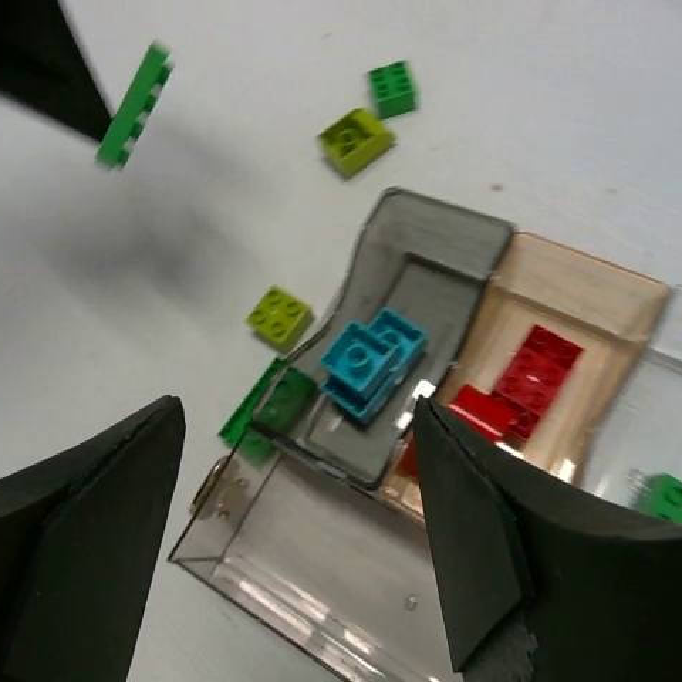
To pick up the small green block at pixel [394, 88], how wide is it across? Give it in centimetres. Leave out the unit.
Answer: 3.4
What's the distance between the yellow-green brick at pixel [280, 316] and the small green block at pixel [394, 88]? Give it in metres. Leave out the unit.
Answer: 0.193
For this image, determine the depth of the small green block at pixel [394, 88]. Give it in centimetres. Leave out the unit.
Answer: 40.7
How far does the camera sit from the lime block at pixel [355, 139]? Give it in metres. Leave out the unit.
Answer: 0.397
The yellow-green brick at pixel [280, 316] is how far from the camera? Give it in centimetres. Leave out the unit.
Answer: 36.1
